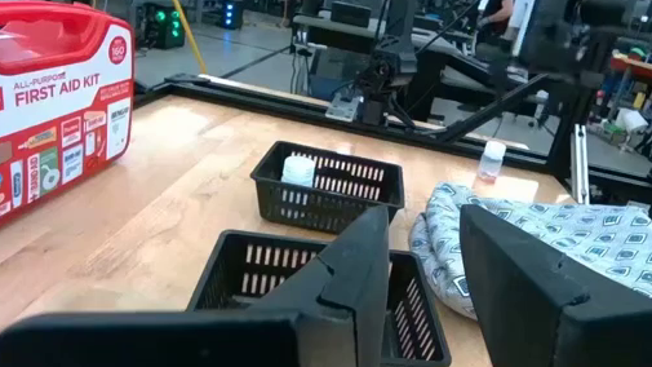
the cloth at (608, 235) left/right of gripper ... right
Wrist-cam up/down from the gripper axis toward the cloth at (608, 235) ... down
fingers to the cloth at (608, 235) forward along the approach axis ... 31.7cm
